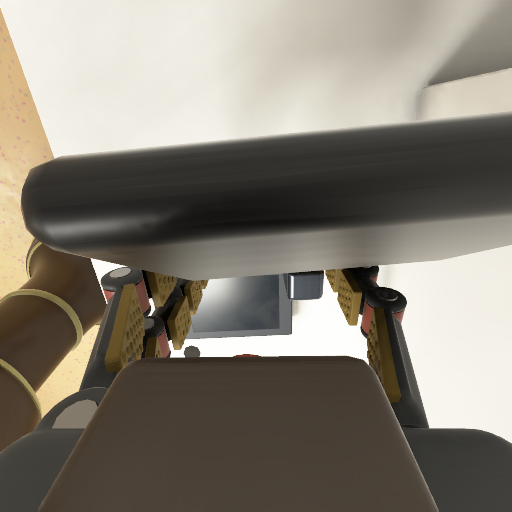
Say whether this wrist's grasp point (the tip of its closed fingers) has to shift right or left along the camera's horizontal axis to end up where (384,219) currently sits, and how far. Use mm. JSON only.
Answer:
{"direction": "right", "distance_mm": 18}

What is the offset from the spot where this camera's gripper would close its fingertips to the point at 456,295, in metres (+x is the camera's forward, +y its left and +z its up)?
(0.047, -0.158, -0.034)

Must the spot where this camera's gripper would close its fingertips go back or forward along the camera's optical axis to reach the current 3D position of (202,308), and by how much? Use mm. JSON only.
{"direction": "forward", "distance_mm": 151}

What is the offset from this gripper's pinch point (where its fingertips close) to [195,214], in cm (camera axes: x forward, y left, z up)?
(-12.6, 1.3, 0.4)

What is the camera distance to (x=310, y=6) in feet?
0.730

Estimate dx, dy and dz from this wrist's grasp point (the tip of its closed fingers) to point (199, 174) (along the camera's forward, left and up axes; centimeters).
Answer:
(-12.7, 1.2, 1.0)

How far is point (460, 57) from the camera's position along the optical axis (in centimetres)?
23.9

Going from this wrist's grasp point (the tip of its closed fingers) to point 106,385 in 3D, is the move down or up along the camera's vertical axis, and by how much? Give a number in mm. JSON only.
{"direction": "down", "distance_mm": 33}

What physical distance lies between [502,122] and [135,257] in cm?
6.9

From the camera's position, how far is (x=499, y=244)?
0.083m

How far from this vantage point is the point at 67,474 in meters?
0.022

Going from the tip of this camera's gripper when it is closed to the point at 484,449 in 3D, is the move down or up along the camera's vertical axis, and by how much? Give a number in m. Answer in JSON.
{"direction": "down", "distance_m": 0.032}

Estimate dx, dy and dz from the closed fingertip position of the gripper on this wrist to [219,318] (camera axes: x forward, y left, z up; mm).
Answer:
(158, 48, -78)

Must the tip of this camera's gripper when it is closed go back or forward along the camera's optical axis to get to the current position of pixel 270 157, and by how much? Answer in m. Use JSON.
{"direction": "back", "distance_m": 0.127}

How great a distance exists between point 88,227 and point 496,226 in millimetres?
77

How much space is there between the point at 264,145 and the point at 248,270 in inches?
2.45

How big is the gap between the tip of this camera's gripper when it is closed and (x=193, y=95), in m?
0.178

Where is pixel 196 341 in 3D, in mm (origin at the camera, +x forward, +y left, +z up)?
(381, 84, -121)

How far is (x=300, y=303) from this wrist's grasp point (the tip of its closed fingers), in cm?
20.4

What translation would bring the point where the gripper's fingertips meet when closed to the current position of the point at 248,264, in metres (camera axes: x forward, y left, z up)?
(-0.086, 0.006, -0.005)
